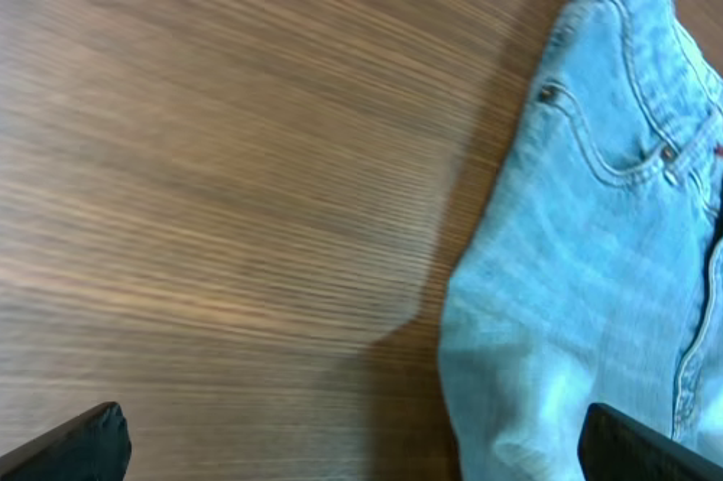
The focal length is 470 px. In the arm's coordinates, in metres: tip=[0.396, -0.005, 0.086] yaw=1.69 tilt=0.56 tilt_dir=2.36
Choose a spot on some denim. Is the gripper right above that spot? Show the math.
Denim: pixel (632, 302)
Going straight down, the gripper lands at: (245, 319)
Error right in the image ≈ 0.238 m
Error up in the image ≈ -0.014 m (measured in the arm's xy plane; from this camera angle, the point appears above the landing spot)
Image right, in the arm's axes = (cos(yaw), sin(yaw)) = (cos(1.69), sin(1.69)) = (-0.119, 0.993)
Image up, in the arm's axes = (-sin(yaw), cos(yaw)) = (-0.993, -0.119)
Move = error right * image right + error up * image up = 0.238 * (-0.119, 0.993) + (-0.014) * (-0.993, -0.119) = (-0.014, 0.238) m
Goal = tip + move = (0.396, -0.005) + (-0.014, 0.238) = (0.382, 0.233) m
Distance to move = sqrt((-0.014)^2 + 0.238^2) = 0.238 m
Lined up (within 0.02 m)? 0.238 >= 0.02, so no
